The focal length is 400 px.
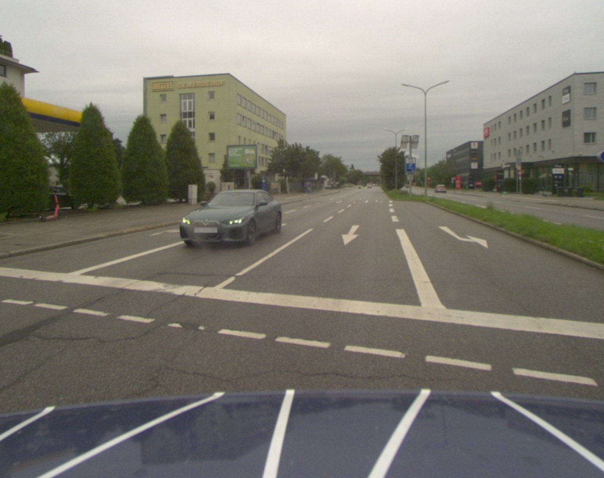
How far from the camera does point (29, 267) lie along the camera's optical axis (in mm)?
8783

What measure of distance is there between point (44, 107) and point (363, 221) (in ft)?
54.6

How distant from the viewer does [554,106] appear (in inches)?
2220

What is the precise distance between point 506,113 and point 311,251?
82437mm

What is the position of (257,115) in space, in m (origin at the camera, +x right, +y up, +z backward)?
(-8.74, 23.84, -74.64)

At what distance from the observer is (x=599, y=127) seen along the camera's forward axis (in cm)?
4973

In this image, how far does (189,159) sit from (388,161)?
51.2m

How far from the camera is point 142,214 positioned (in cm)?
2070

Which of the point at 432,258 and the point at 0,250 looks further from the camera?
the point at 0,250

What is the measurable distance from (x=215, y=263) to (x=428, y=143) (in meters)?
30.8

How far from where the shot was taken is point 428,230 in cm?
1420

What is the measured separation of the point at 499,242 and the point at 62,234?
13.5 meters

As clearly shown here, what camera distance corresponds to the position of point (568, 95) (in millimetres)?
51677

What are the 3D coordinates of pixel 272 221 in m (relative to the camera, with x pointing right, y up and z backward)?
(-0.95, 0.59, -12.40)

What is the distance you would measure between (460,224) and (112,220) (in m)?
14.6

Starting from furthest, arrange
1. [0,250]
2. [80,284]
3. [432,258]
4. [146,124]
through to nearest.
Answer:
[146,124]
[0,250]
[432,258]
[80,284]

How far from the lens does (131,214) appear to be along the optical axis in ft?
65.3

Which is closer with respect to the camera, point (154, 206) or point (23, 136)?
point (23, 136)

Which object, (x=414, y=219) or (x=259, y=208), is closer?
(x=259, y=208)

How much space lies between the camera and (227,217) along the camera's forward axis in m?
10.1

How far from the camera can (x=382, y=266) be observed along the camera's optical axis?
8332 millimetres

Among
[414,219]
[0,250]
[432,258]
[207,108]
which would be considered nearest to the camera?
[432,258]

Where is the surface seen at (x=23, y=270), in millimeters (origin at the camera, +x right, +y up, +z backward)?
(-5820, -641, -8349)
